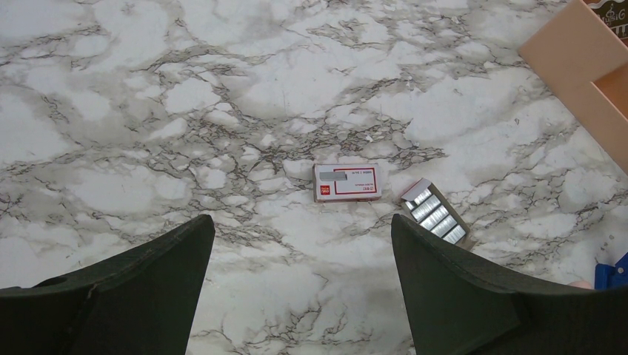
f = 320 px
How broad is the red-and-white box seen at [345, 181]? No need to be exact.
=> The estimated width of the red-and-white box seen at [345, 181] is 4 centimetres.
